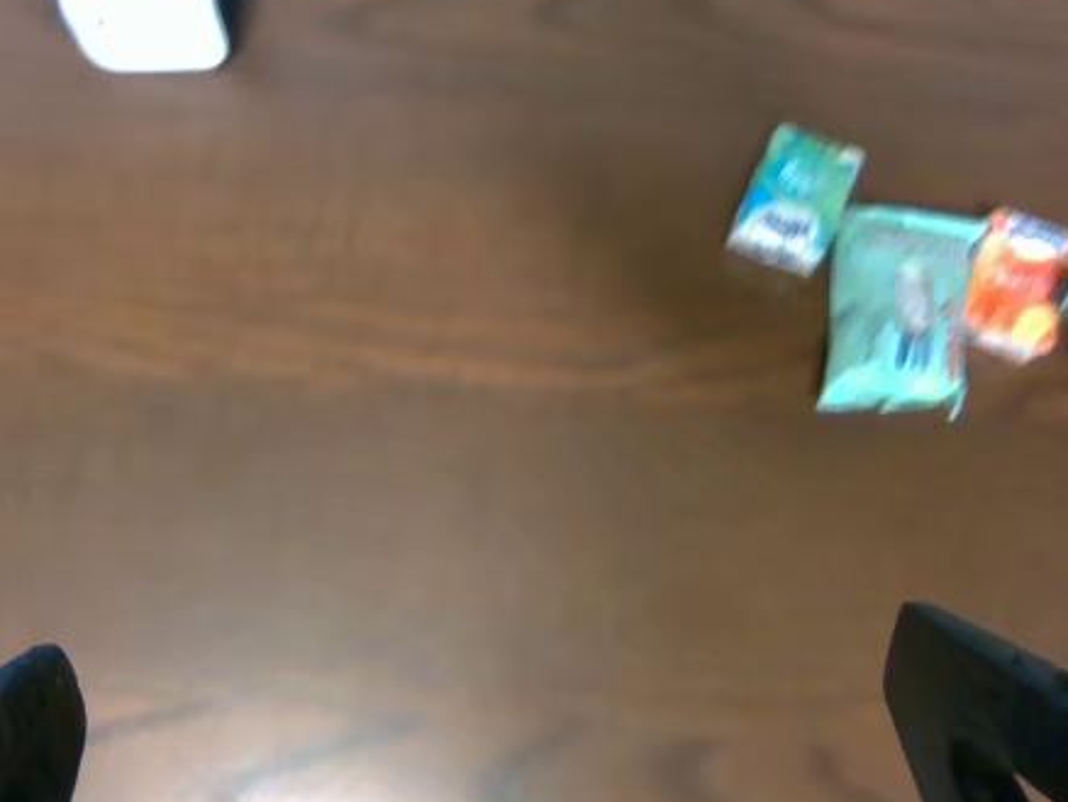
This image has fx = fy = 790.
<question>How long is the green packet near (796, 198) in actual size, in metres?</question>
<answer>0.083 metres</answer>
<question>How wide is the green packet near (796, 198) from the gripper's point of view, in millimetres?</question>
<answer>54 millimetres</answer>
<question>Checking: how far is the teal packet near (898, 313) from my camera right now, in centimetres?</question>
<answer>43.1 centimetres</answer>
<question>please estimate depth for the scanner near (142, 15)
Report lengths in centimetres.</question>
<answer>45.9 centimetres</answer>
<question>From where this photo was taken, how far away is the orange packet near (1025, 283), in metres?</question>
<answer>0.439 metres</answer>
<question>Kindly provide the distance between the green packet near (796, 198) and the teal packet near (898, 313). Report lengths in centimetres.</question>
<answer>8.6 centimetres</answer>
